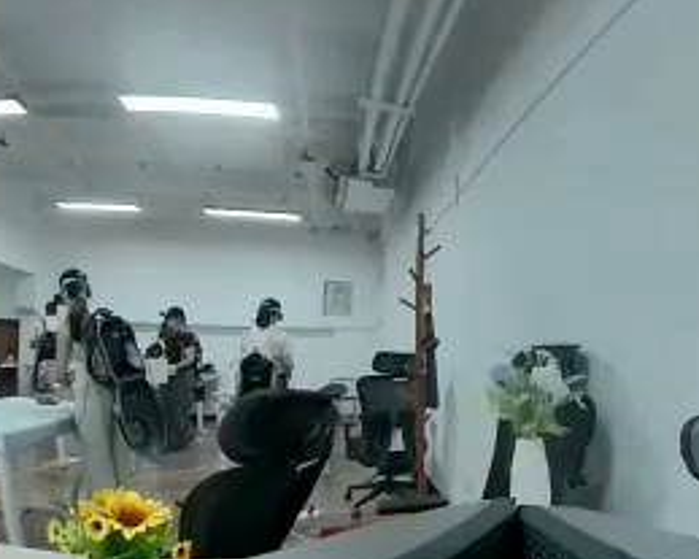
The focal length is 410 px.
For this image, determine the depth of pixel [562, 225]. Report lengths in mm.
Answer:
1246 millimetres
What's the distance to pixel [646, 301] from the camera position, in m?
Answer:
0.806 metres
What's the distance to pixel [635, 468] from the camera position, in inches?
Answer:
31.2 inches
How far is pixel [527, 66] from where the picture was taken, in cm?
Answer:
156.5 centimetres
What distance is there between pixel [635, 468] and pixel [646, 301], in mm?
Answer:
451 millimetres
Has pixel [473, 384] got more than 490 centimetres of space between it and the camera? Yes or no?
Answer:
No
